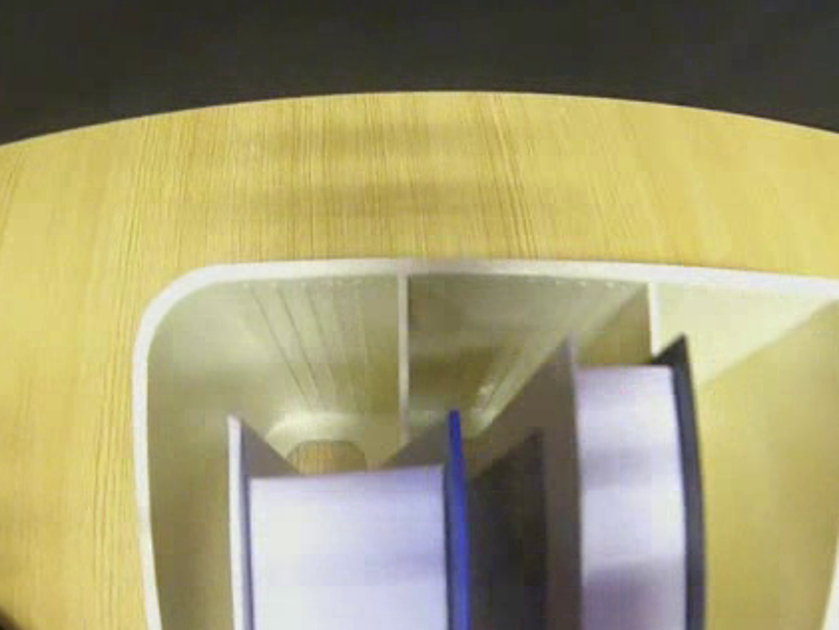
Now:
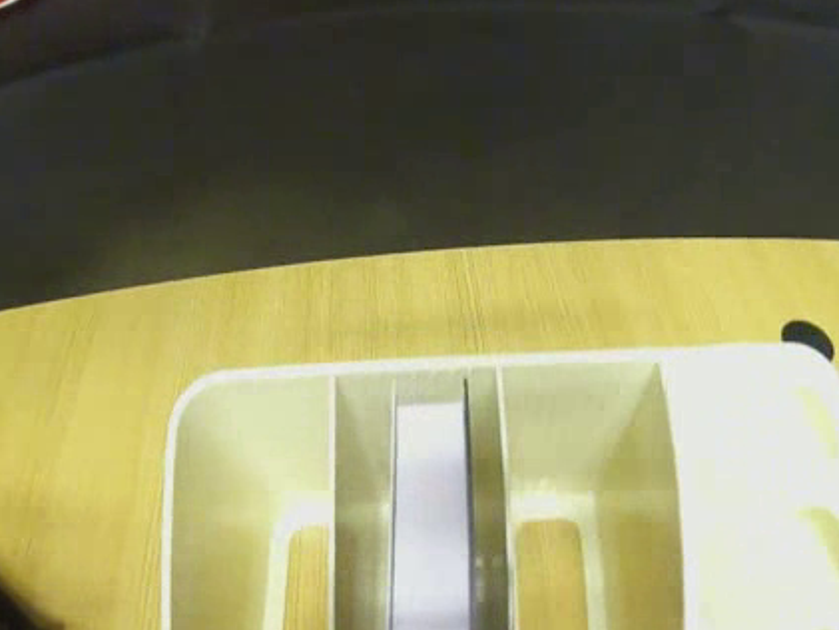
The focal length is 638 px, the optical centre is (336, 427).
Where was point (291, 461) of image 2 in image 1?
[298, 377]
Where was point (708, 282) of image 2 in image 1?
[764, 175]
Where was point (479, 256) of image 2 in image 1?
[504, 109]
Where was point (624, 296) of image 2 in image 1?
[675, 177]
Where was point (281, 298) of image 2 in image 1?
[255, 145]
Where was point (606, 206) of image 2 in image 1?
[673, 74]
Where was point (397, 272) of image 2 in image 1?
[403, 120]
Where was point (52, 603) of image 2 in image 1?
out of view
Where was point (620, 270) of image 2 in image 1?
[670, 146]
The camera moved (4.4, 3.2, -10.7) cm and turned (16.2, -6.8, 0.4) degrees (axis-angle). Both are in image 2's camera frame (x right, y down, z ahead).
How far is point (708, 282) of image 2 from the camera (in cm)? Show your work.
In image 1: (764, 175)
Lens distortion: too large to triangulate
Depth by eye: about 49.8 cm
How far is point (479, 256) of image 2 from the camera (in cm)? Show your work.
In image 1: (504, 109)
Lens distortion: too large to triangulate
Depth by eye: about 56.1 cm
